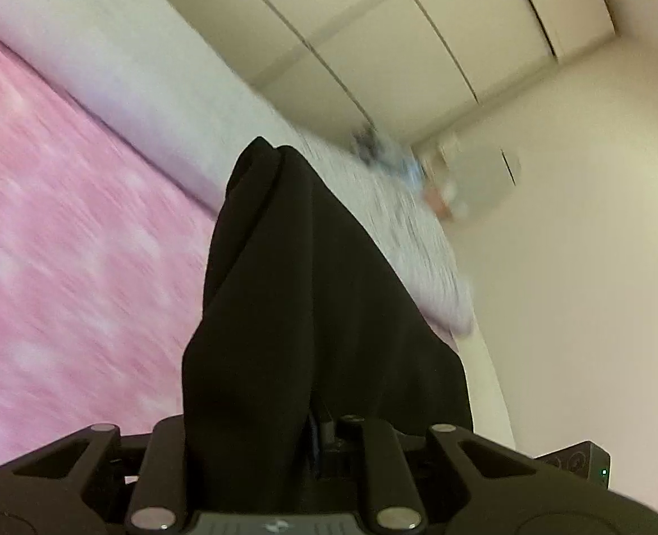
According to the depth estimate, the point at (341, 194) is 4.0 ft from the camera.
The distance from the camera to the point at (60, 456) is 0.2 ft.
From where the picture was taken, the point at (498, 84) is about 7.2 ft away.
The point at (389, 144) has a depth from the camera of 6.7 ft.
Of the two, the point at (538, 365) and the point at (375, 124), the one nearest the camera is the point at (538, 365).
